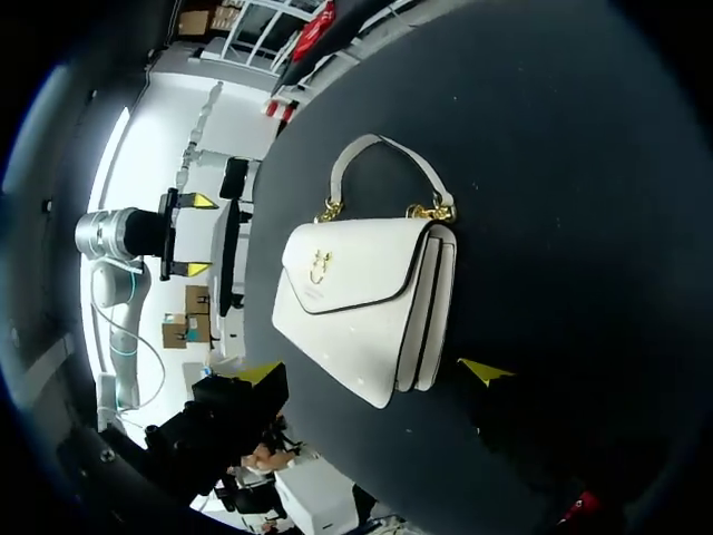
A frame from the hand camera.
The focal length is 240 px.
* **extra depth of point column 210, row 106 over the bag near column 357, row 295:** 48.2 inches
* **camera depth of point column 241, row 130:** 94.5 inches
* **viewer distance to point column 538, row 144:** 4.7 inches
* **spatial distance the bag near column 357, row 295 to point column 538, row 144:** 7.0 inches
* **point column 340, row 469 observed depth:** 10.3 inches
